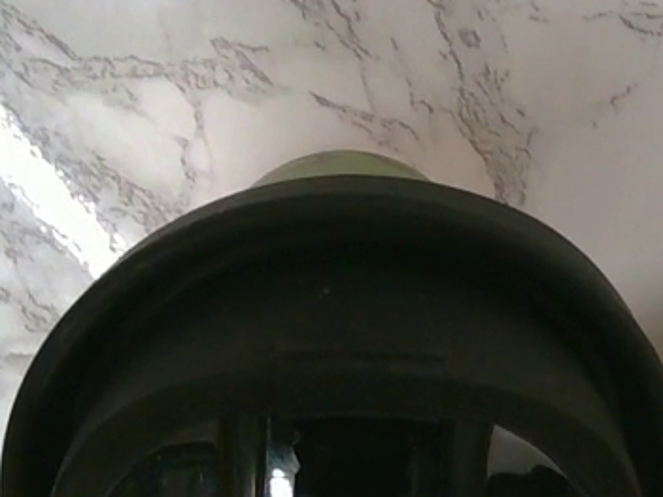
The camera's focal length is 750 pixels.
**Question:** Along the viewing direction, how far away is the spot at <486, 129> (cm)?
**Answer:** 19.0 centimetres.

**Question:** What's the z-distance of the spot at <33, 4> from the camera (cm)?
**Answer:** 18.3 centimetres.

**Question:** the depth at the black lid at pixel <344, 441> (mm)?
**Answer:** 77 millimetres.

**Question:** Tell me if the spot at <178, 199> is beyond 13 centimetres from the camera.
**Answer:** Yes.

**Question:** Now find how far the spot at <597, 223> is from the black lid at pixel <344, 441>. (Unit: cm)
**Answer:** 14.2 centimetres.

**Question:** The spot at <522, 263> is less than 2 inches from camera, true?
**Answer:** No.

